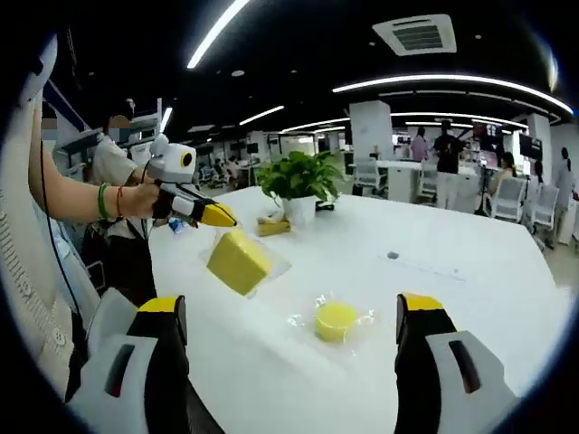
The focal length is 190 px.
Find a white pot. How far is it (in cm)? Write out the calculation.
Position in the image: (300, 210)
Opposite edges: (285, 213), (315, 210)
Apparent size = sqrt((315 - 285)^2 + (213 - 210)^2) = 30 px
Real size: about 13.3 cm
Distance from the camera = focal length * real size / apparent size = 190 * 13.3 / 30 = 84.2 cm
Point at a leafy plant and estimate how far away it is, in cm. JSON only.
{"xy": [300, 175], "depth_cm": 75.4}
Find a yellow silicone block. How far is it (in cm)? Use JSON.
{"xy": [240, 262], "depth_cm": 26.5}
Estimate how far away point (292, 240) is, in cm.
71.6
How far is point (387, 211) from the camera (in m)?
0.889
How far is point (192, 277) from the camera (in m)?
0.531
